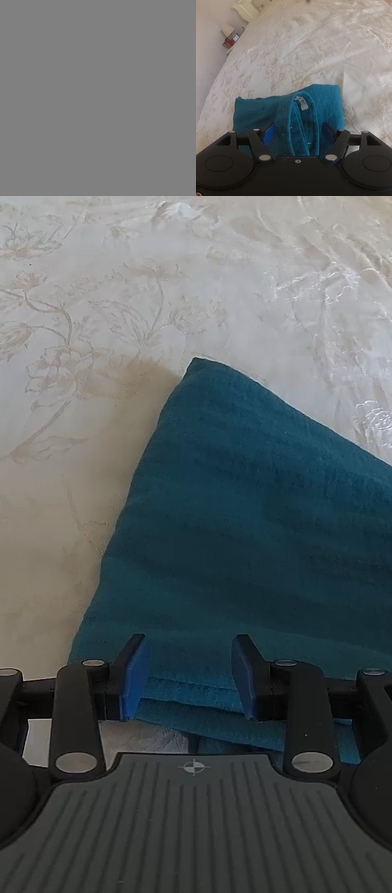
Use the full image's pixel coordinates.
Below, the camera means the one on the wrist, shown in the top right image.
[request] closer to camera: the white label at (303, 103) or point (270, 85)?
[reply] The white label at (303, 103)
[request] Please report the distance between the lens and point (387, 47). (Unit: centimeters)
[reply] 17.9 cm
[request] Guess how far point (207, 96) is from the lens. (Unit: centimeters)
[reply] 68.3 cm
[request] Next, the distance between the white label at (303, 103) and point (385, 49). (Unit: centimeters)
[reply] 23.7 cm
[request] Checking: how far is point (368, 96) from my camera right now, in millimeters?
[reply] 168 mm
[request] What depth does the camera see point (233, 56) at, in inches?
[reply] 30.8 in
